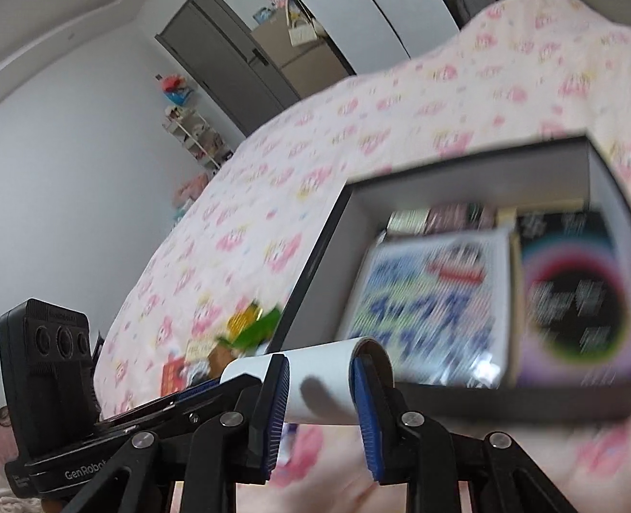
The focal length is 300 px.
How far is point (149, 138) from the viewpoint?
2194mm

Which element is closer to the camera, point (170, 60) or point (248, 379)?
point (248, 379)

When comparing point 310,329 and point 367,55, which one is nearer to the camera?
point 310,329

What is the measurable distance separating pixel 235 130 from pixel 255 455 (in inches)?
129.47

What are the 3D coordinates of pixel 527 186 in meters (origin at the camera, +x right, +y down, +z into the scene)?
(0.226, -0.082, 0.254)

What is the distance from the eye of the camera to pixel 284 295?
0.437 metres

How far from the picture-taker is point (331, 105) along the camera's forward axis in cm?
94.0

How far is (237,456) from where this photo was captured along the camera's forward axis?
64 millimetres

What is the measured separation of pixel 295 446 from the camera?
0.852ft

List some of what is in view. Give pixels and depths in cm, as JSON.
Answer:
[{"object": "tube", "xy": [318, 371], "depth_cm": 12.2}, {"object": "box", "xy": [466, 158], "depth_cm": 26.9}, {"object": "cartoon-printed pack", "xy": [428, 293], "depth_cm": 26.2}, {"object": "black pack", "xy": [572, 303], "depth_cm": 16.5}]

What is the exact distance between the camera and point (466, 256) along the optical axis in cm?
26.0

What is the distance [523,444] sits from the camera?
0.489ft

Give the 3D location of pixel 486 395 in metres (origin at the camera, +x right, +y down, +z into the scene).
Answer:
(0.097, 0.075, 0.134)

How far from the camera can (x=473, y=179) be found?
28.1 centimetres

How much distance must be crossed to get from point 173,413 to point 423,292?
23.3 cm

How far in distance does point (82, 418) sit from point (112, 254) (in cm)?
227.2

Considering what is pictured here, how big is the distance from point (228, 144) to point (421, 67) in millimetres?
2426

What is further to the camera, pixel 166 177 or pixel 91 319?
pixel 166 177
